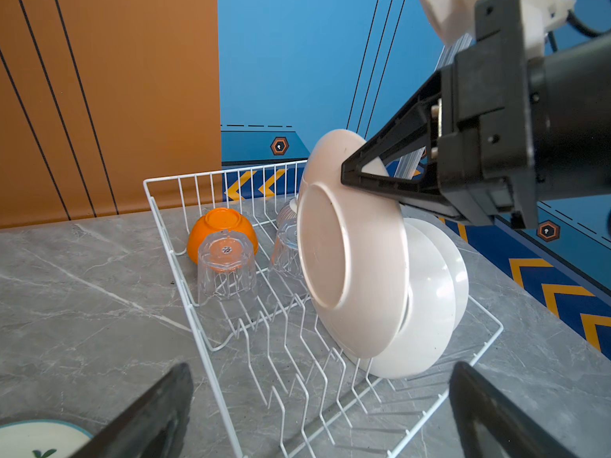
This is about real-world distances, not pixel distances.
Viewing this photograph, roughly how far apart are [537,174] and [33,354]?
1.635 feet

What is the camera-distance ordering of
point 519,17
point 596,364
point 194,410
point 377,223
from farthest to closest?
point 596,364
point 194,410
point 377,223
point 519,17

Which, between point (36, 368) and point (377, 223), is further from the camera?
point (36, 368)

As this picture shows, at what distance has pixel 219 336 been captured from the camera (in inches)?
15.02

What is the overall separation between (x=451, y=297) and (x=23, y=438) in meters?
0.444

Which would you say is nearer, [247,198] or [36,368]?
[36,368]

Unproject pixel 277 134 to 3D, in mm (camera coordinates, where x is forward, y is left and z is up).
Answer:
(616, 63, 204)

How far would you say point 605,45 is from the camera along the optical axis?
0.273 ft

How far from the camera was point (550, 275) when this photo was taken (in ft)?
1.876

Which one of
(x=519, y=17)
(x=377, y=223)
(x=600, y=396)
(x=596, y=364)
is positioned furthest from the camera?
(x=596, y=364)

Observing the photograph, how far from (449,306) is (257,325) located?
0.265 metres

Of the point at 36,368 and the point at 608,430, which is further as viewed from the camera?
the point at 608,430

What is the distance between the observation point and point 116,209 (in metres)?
0.555

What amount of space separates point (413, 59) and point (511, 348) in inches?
25.54

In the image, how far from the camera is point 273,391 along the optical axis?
1.110 ft

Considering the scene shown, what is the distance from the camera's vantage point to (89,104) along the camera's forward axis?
17.42 inches

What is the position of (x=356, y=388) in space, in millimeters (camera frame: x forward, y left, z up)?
(355, -70, -202)

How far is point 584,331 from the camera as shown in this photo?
1.747 ft

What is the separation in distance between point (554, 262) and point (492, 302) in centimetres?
20.0

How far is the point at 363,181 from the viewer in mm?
165

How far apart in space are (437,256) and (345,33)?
0.489 meters

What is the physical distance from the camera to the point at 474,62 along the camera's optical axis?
0.293 feet

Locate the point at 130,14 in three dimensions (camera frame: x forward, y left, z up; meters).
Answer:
(0.402, 0.254, 0.293)
